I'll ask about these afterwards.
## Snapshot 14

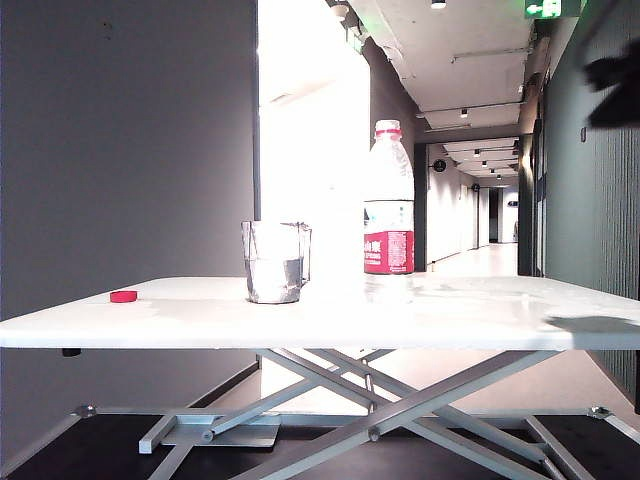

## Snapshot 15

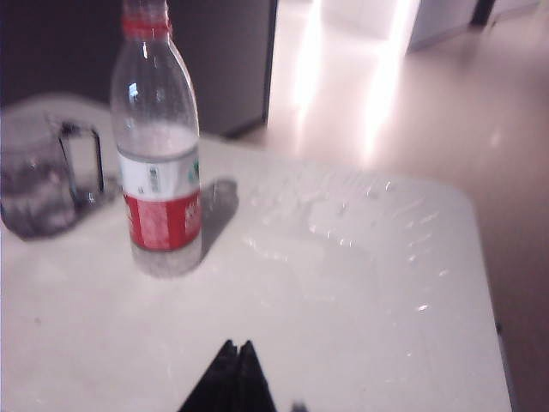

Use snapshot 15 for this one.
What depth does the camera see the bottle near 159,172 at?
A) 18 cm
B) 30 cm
B
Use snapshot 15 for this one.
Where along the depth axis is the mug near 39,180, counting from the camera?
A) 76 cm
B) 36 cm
B
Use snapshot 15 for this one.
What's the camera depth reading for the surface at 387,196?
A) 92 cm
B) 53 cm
B
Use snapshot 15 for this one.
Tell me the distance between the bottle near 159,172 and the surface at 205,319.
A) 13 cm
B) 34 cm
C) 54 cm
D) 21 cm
A
